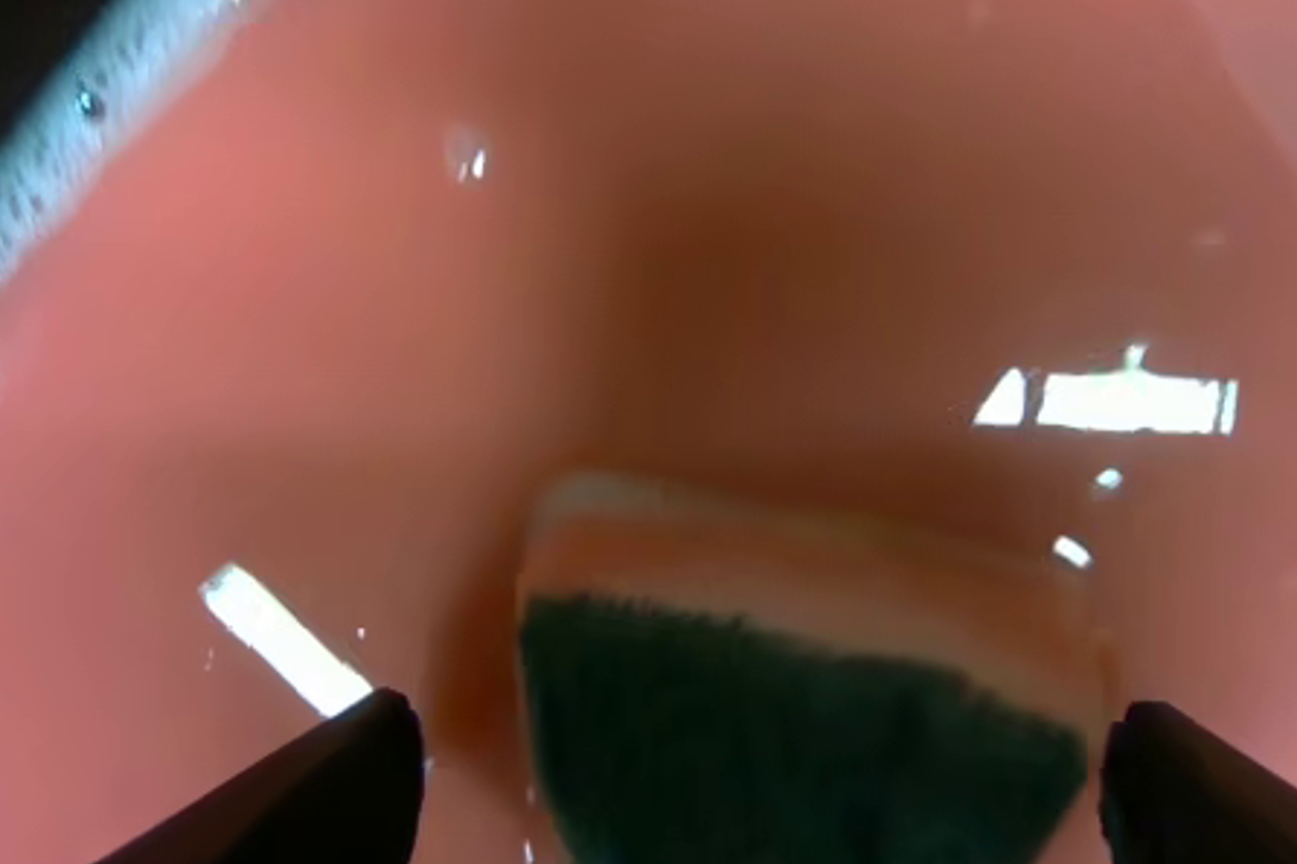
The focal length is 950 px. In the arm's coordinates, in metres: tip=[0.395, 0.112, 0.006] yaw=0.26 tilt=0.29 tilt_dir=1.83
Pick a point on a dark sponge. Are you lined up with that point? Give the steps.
Dark sponge: pixel (804, 786)
Where the gripper would land: (757, 744)
Offset right in the picture: about 0.004 m
Offset up in the picture: about 0.006 m (as if seen from straight overhead; perspective puts the point's pixel below the landing spot)
Picture right, in the arm's axes = (cos(yaw), sin(yaw)) = (cos(0.26), sin(0.26)) = (0.966, 0.257)
Picture up, in the arm's axes = (-sin(yaw), cos(yaw)) = (-0.257, 0.966)
Move = offset right * picture right + offset up * picture up = 0.004 * (0.966, 0.257) + 0.006 * (-0.257, 0.966) = (0.002, 0.007) m
New position = tip + move = (0.395, 0.112) + (0.002, 0.007) = (0.397, 0.119) m
Length of the move = sqrt(0.002^2 + 0.007^2) = 0.007 m
Lined up (within 0.02 m)? 0.007 < 0.02, so yes
